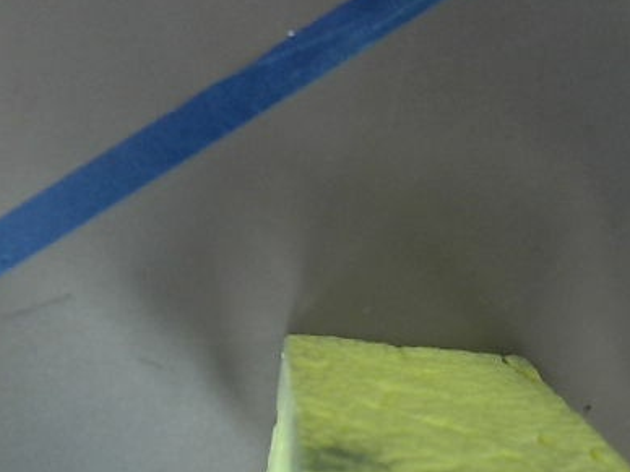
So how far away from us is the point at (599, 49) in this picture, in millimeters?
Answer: Approx. 165 mm.
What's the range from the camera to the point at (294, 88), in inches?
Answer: Approx. 6.4 in.
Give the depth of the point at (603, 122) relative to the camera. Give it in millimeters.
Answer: Approx. 169 mm.
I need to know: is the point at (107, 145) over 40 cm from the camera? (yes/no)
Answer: No.
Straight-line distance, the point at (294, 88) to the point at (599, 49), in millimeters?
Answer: Approx. 68 mm.
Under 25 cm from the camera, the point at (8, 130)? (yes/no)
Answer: Yes.
